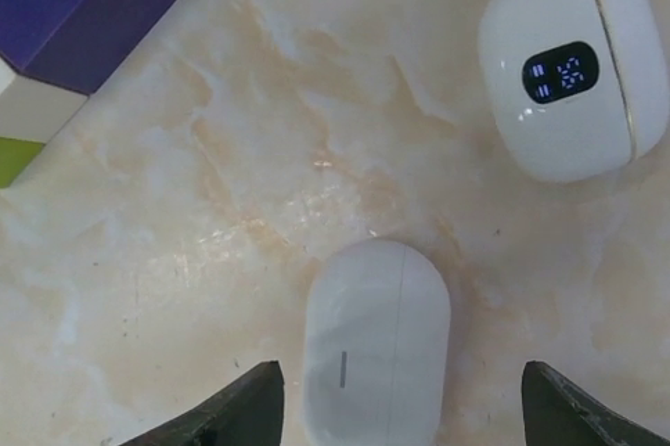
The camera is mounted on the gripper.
Query: Should the hand be moved left or right to match up with the charging case at pixel (x=571, y=46)?
Result: Right.
Query: Still short of the charging case at pixel (x=571, y=46) after the jaws advance 0.13 m straight ahead? Return a boolean.
Result: False
